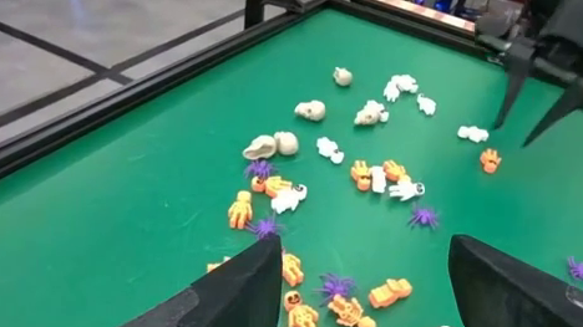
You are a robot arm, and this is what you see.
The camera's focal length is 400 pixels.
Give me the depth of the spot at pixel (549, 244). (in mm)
roughly 361 mm
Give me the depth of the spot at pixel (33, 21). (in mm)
roughly 2269 mm
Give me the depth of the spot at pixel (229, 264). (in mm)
roughly 88 mm
